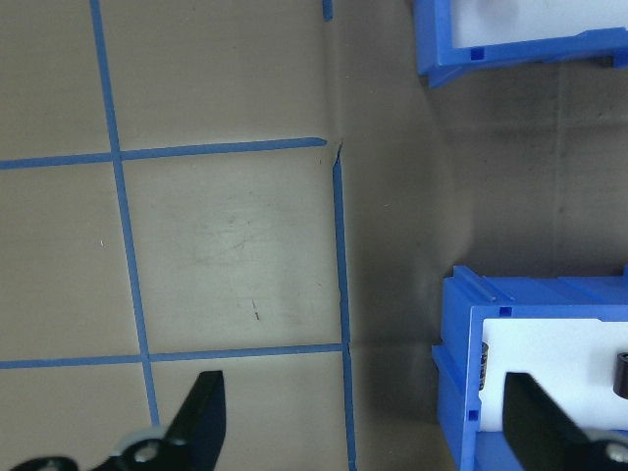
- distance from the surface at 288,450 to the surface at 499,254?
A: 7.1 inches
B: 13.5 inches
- B
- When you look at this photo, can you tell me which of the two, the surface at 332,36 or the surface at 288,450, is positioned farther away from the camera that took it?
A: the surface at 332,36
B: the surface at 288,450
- B
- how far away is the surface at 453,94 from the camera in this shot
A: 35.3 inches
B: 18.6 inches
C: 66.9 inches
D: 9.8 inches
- B
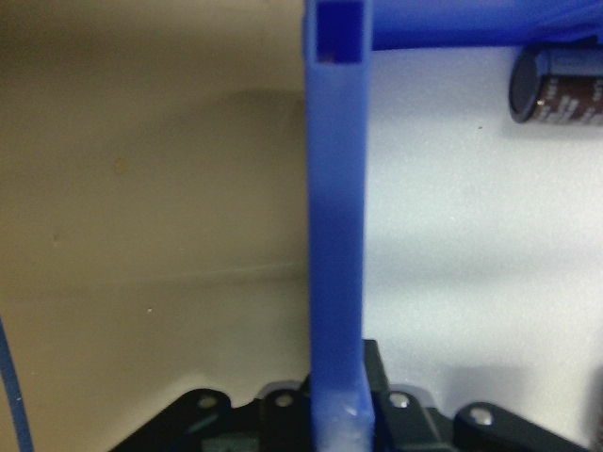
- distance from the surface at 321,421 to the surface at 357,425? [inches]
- 0.3 inches
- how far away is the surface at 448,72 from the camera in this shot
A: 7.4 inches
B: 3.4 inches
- A
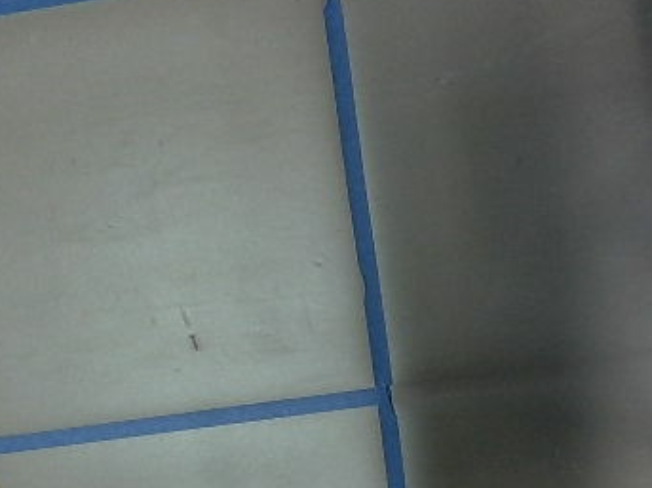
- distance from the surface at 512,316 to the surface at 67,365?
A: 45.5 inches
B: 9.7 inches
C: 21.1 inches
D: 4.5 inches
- B
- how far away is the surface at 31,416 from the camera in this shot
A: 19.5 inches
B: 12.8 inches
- A
